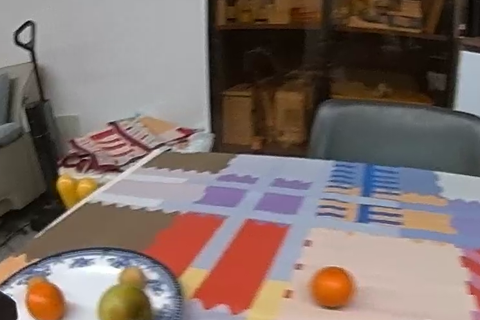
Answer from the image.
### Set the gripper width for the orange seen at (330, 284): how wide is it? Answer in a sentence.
My estimate is 38 millimeters.

